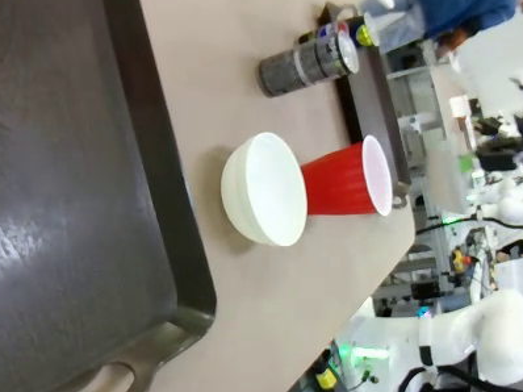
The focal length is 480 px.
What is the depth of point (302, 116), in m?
0.625
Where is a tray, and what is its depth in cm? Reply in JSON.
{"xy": [11, 242], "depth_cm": 27.9}
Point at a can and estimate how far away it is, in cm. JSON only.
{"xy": [317, 61], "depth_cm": 50.6}
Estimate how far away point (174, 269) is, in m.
0.398
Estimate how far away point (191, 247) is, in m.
0.390
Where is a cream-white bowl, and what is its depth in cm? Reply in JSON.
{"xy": [262, 183], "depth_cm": 44.8}
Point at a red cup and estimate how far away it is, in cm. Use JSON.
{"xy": [350, 182], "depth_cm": 50.2}
